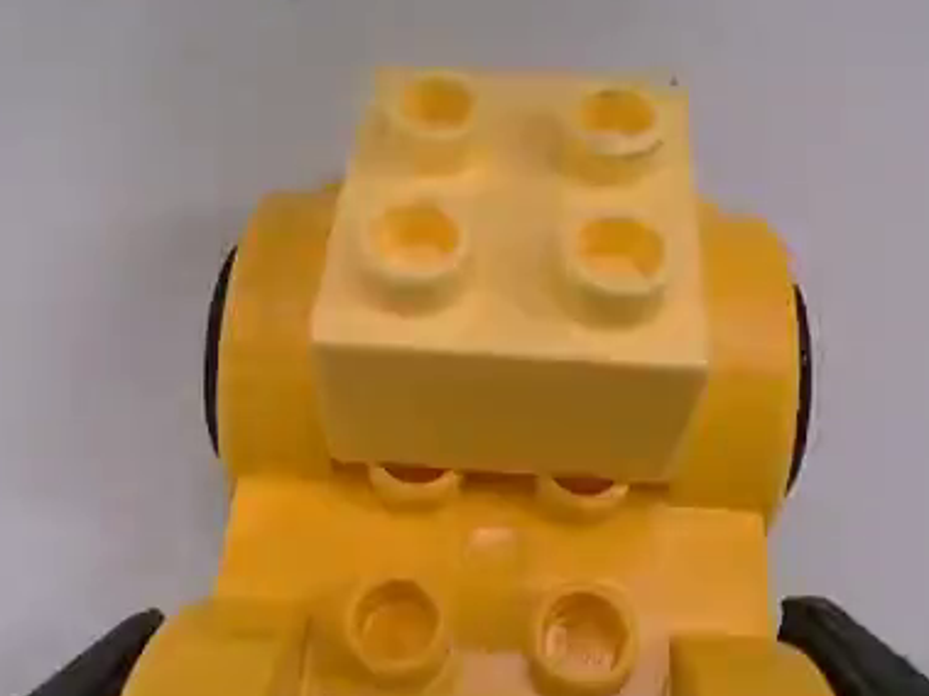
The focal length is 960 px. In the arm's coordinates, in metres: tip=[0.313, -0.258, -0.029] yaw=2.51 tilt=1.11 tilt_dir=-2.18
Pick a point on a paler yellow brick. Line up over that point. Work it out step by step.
Paler yellow brick: at (508, 290)
Spot straight below the gripper: (479, 657)
Error right in the picture ≈ 0.004 m
Error up in the picture ≈ 0.019 m
Picture right, in the arm's axes = (cos(yaw), sin(yaw)) = (cos(2.51), sin(2.51)) = (-0.807, 0.590)
Picture up, in the arm's axes = (-sin(yaw), cos(yaw)) = (-0.590, -0.807)
Move = error right × picture right + error up × picture up = 0.004 × (-0.807, 0.590) + 0.019 × (-0.590, -0.807) = (-0.014, -0.013) m
Target = tip + move = (0.313, -0.258) + (-0.014, -0.013) = (0.299, -0.271) m
Distance to move = √((-0.014)² + (-0.013)²) = 0.019 m
Lined up to begin with (within 0.02 m)? 0.019 < 0.02, so yes
